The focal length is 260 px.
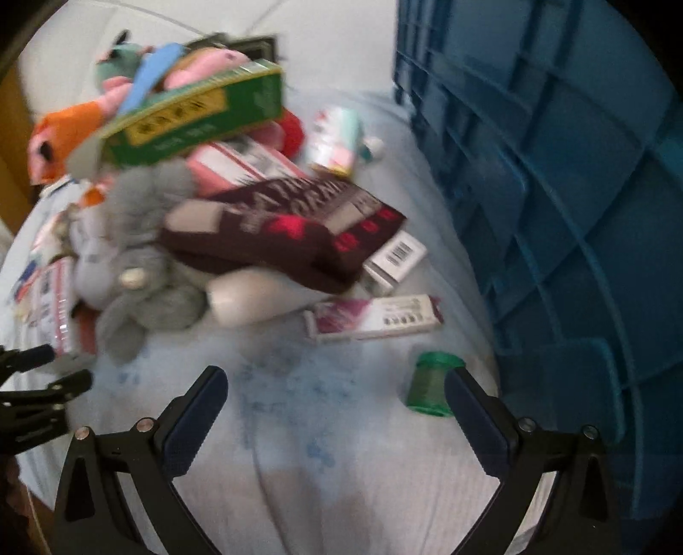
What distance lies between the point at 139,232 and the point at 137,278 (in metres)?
0.033

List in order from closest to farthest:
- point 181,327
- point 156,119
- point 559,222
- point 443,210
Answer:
point 559,222 → point 156,119 → point 181,327 → point 443,210

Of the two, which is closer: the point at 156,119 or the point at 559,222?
the point at 559,222

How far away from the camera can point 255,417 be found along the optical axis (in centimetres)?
17.7

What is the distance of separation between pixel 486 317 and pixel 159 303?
27.2cm

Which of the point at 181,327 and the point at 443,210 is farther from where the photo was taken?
the point at 443,210

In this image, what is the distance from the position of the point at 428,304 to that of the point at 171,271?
0.660 ft

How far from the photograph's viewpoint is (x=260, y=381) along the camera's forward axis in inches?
7.59

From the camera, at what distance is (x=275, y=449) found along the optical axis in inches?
6.49

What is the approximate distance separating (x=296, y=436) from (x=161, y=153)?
0.819ft

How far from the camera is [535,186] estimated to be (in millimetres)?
104

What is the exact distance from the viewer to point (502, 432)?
61 millimetres

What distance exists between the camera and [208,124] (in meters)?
0.166

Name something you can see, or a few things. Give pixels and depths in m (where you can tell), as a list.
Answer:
- small green cup [432, 383]: 0.159 m
- white tube [256, 298]: 0.168 m
- purple-and-white box [375, 318]
- blue plastic crate [555, 171]

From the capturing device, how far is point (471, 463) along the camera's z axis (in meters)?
0.151

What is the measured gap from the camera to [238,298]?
0.164 m

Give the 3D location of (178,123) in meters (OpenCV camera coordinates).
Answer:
(-0.127, -0.130, 0.148)

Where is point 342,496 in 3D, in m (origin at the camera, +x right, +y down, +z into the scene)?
(0.002, 0.152, 0.146)
